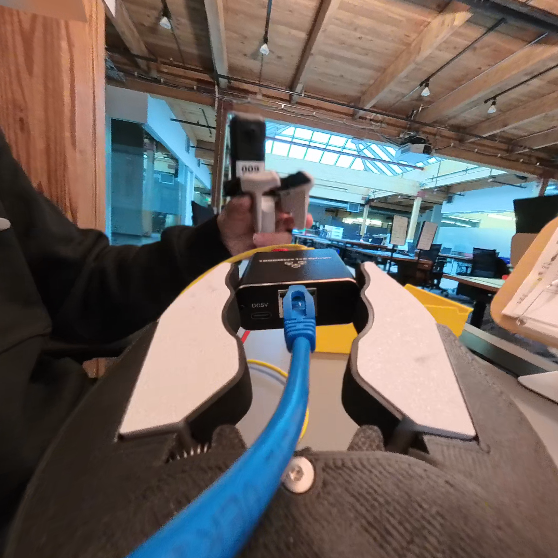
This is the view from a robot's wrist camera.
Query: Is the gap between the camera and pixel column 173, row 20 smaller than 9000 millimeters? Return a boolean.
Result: true
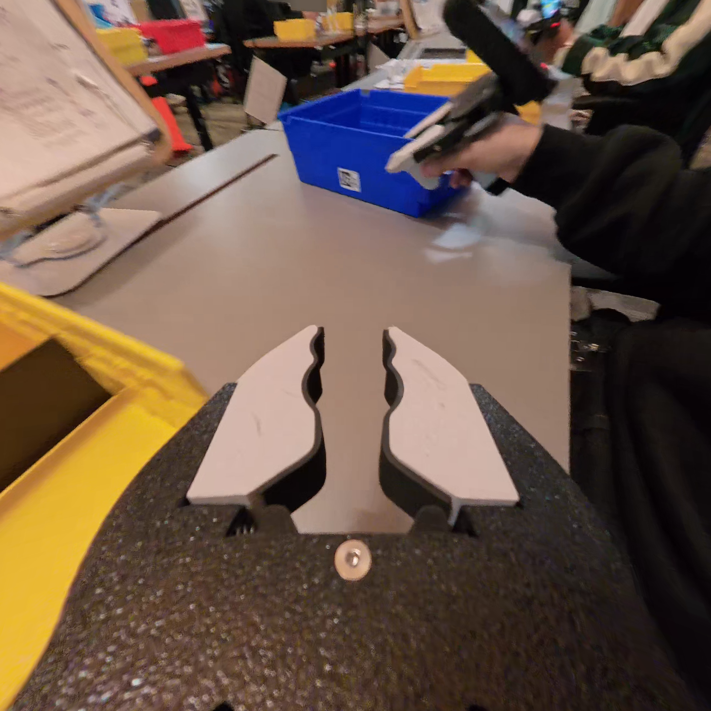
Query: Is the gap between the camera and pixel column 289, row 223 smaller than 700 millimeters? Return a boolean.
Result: true
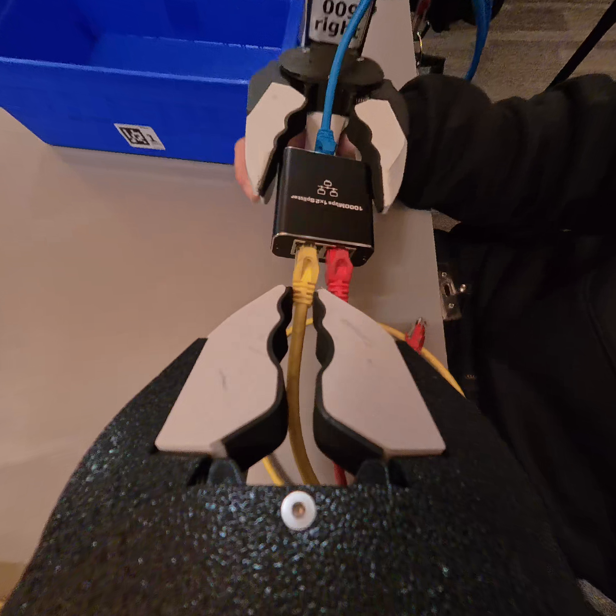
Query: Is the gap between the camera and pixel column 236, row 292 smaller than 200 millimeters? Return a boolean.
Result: false
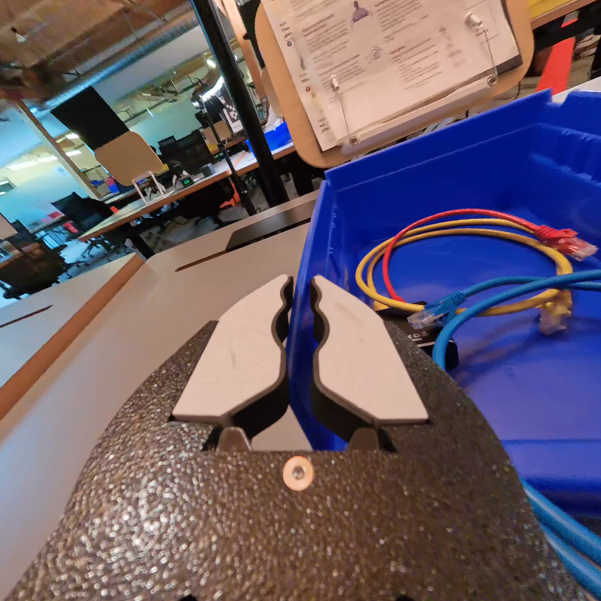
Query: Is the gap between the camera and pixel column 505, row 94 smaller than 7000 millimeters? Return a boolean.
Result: true
